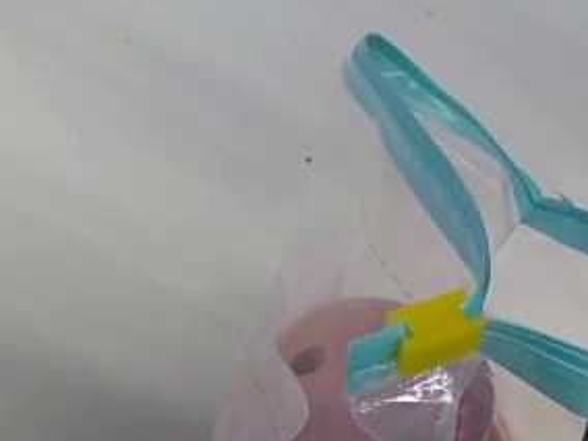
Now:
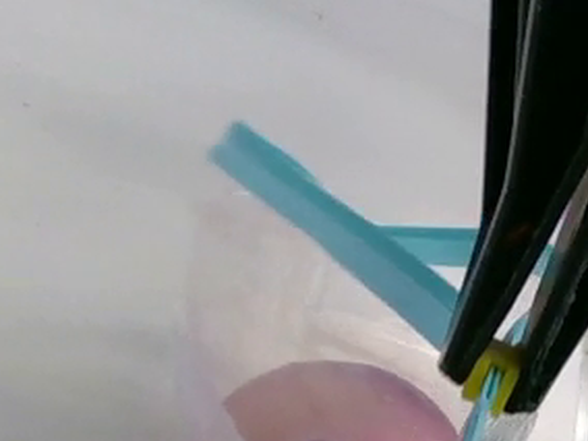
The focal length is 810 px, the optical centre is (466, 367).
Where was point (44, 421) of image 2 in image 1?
[85, 345]
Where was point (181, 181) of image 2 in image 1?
[267, 140]
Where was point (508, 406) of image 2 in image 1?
moved
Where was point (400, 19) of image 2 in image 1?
[510, 30]
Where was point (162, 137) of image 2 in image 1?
[257, 95]
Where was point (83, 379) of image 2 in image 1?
[132, 312]
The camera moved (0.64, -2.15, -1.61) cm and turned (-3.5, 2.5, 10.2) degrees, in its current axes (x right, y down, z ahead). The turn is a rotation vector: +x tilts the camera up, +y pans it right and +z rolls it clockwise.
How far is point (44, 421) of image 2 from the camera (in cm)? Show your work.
Same point in image 1: (85, 345)
Lens distortion: small
With the camera's turn undone = (85, 345) rotated by (3.5, -2.5, -10.2) degrees = (38, 367)
Disparity in y = 367 - 421 = -54 px
Pixels from centre = 367 - 367 = 0 px
Depth = (focal length * move down - pixels from centre * move ahead) / disparity = (810 * (-2.15) - 0 * (-1.61)) / (-54) = (-1741.5 - 0) / (-54) = -1741.5 / (-54) = 32.2 cm
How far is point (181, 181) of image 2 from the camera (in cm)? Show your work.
Same point in image 1: (267, 140)
Lens distortion: small
With the camera's turn undone = (267, 140) rotated by (3.5, -2.5, -10.2) degrees = (182, 126)
Disparity in y = 126 - 181 = -55 px
Pixels from centre = 126 - 367 = -241 px
Depth = (focal length * move down - pixels from centre * move ahead) / disparity = (810 * (-2.15) - (-241) * (-1.61)) / (-55) = (-1741.5 - 388.01) / (-55) = -2129.51 / (-55) = 38.7 cm
